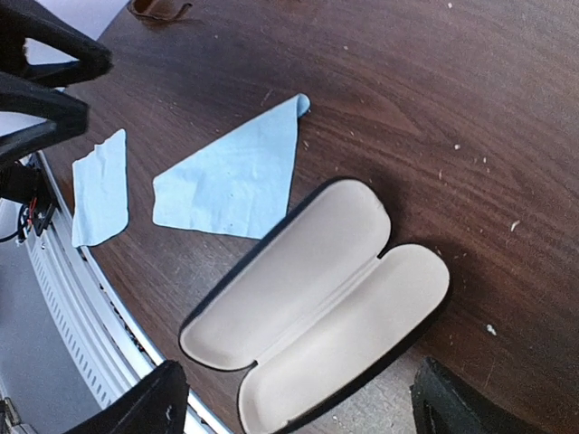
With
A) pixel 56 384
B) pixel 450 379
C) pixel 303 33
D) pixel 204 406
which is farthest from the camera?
pixel 56 384

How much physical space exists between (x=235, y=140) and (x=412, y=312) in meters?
0.191

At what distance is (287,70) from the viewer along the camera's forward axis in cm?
25.6

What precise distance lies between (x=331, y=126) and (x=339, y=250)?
0.341 ft

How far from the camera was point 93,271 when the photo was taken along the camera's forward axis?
0.296 m

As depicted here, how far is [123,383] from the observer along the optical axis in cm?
24.4

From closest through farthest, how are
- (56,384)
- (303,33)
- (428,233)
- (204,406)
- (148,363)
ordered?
1. (428,233)
2. (204,406)
3. (148,363)
4. (303,33)
5. (56,384)

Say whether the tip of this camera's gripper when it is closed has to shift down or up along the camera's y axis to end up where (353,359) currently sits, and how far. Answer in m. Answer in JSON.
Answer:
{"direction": "down", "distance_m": 0.023}

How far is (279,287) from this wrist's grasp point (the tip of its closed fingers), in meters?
0.080

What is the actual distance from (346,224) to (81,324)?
0.323 m

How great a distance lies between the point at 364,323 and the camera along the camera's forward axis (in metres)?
0.162

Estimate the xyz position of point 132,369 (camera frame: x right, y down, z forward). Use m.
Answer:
(-0.158, 0.151, 0.246)

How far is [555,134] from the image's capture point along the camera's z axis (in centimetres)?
16.2

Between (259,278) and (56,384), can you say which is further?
(56,384)

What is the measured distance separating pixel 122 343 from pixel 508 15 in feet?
1.594

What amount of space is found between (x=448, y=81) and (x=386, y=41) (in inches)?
2.62

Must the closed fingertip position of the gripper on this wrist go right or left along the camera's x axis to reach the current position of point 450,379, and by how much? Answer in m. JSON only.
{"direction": "right", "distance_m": 0.044}

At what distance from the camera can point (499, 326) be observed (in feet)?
0.509

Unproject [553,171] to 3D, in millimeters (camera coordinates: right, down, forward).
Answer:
(181, -31, 160)

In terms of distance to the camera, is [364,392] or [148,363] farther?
[148,363]

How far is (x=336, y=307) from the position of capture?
7.05 inches

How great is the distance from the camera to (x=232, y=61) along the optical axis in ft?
0.930

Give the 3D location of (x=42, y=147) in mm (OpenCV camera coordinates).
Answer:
(-112, -30, 103)

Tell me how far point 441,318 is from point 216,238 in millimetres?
177

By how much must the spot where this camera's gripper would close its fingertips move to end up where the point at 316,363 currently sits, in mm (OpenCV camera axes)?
(11, 32, 71)

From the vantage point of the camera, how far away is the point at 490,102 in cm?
18.6

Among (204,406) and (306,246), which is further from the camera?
(204,406)
